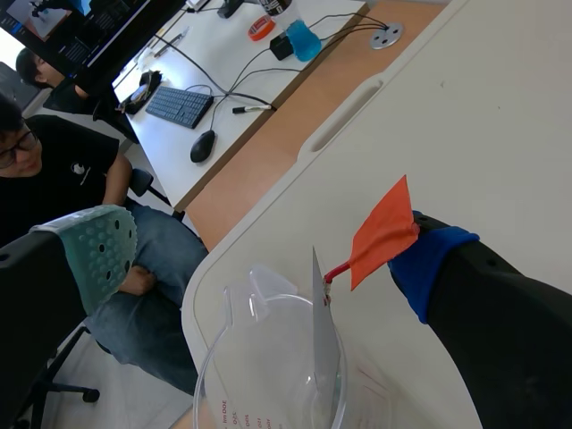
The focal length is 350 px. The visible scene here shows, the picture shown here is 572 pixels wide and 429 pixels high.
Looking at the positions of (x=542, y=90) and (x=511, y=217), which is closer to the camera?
(x=511, y=217)

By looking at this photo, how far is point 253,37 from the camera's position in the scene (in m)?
1.073

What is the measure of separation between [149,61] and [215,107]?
2.619ft

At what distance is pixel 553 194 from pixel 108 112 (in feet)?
8.101

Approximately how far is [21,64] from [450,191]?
272.7 centimetres

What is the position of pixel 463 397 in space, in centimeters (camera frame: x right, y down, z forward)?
(10.2, 11.0, 20.5)

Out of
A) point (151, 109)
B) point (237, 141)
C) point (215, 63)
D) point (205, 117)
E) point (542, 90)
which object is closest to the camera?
point (542, 90)

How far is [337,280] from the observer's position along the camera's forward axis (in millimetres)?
286

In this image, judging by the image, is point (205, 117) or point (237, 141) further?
point (205, 117)

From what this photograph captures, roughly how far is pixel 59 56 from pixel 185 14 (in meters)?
0.776

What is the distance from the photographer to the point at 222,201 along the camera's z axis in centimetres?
78.4

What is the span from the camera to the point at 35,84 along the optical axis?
7.256ft

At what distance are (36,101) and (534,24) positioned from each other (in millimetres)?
3278

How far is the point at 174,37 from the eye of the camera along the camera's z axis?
1520 mm

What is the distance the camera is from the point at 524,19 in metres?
0.307

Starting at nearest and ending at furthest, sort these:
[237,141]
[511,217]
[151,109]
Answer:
[511,217], [237,141], [151,109]

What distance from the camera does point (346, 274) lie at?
11.19 inches

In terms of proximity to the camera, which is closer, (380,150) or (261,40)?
(380,150)

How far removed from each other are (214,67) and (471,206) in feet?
3.527

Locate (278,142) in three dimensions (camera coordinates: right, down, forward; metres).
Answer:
(-0.028, -0.155, 0.779)

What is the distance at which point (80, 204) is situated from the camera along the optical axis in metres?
1.030

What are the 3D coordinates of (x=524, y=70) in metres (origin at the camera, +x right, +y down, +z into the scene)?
(0.192, -0.117, 0.284)

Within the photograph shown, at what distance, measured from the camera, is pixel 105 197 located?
1.077 m
